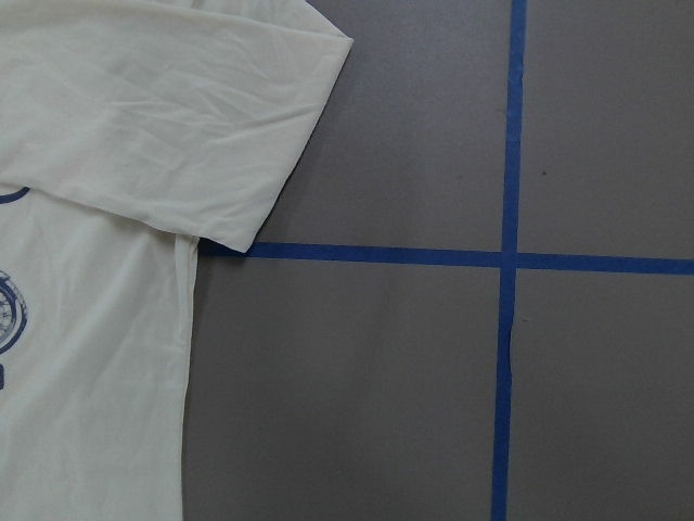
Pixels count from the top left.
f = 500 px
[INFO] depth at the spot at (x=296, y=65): 315mm.
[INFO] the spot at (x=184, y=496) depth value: 310mm.
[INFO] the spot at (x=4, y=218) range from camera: 310mm.
